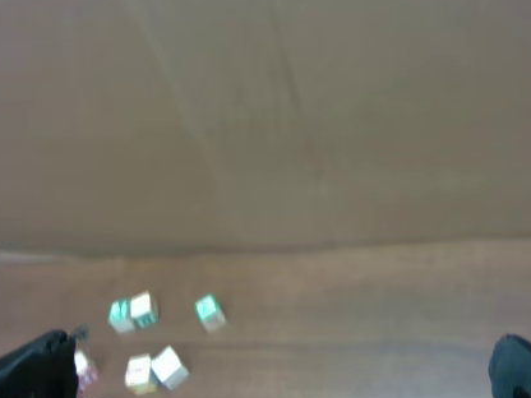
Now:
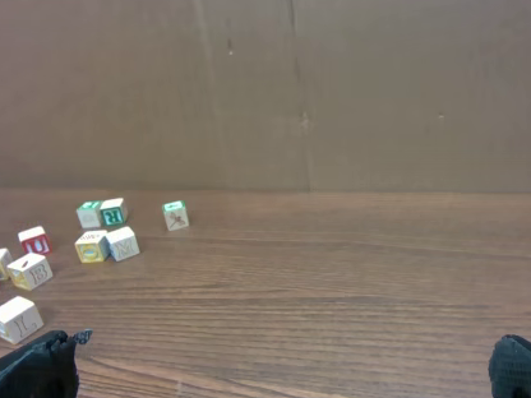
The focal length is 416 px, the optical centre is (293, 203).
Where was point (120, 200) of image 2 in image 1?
[147, 298]
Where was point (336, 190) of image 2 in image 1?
[362, 244]
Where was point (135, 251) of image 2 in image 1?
[185, 375]
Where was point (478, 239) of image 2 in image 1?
[524, 322]
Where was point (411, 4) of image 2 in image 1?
[434, 78]
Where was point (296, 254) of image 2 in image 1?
[346, 364]
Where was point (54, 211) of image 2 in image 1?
[80, 306]
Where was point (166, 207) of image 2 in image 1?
[200, 308]
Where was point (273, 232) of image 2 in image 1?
[315, 327]
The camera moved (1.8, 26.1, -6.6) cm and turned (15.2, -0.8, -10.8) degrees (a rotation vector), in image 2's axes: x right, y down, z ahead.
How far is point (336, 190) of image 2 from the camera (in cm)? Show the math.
In image 1: (362, 244)
Lens distortion: small
With the camera's turn undone = (362, 244) rotated by (-15.2, 0.8, 10.8) degrees = (352, 375)
Shift in y = 375 - 190 = 185 px
Pixels from centre = 375 - 203 = 172 px
Depth = (focal length * move down - pixels from centre * move ahead) / shift = (416 * 26.1 - 172 * (-6.6)) / 185 = (10857.6 - (-1135.2)) / 185 = 11992.8 / 185 = 64.8 cm
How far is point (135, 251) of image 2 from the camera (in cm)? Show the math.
In image 1: (185, 375)
Lens distortion: small
With the camera's turn undone = (185, 375) rotated by (-15.2, 0.8, 10.8) degrees = (128, 494)
Shift in y = 494 - 251 = 243 px
Pixels from centre = 494 - 203 = 291 px
Depth = (focal length * move down - pixels from centre * move ahead) / shift = (416 * 26.1 - 291 * (-6.6)) / 243 = (10857.6 - (-1920.6)) / 243 = 12778.2 / 243 = 52.6 cm
